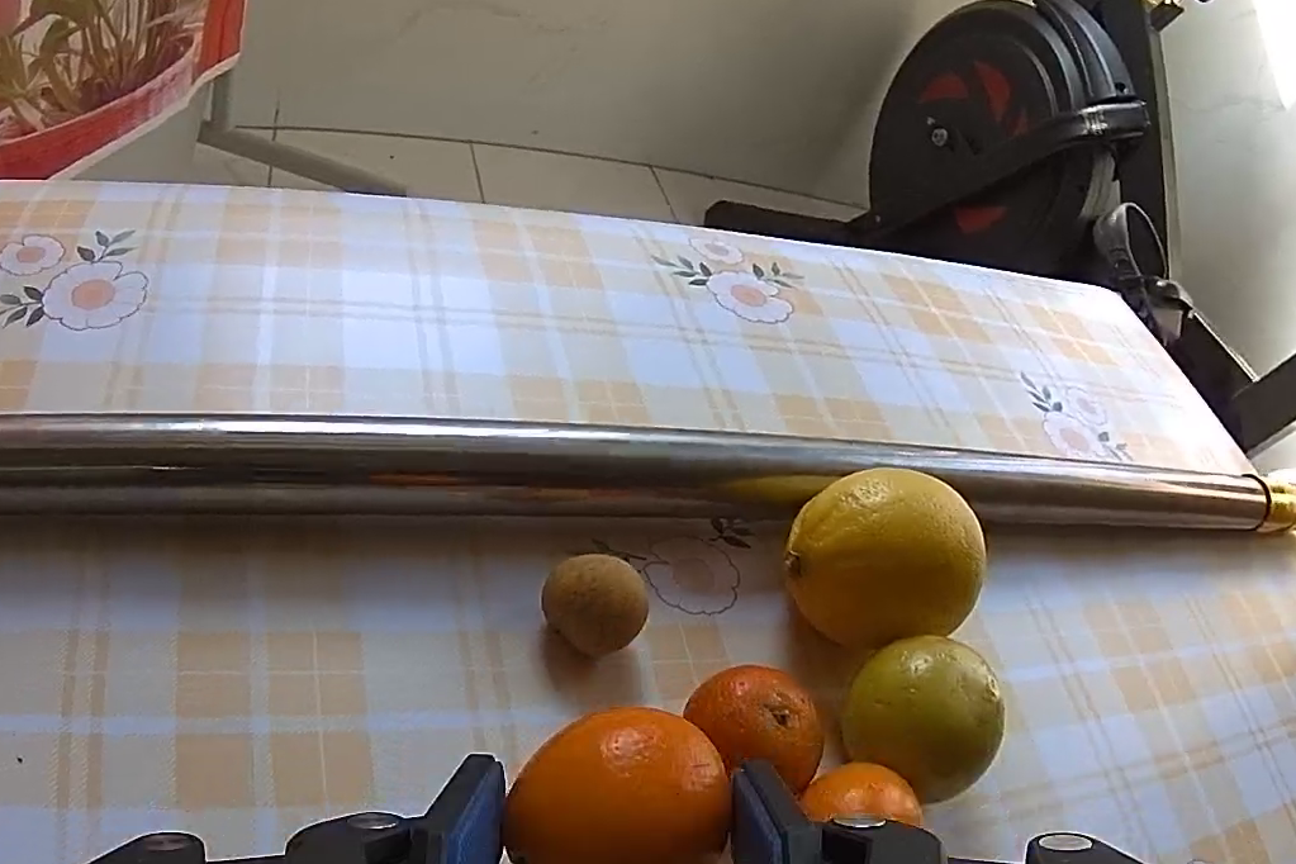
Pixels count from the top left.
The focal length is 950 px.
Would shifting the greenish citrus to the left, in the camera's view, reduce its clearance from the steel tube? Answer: yes
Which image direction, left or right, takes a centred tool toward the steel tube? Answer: left
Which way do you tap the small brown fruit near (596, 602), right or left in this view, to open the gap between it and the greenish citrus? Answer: left
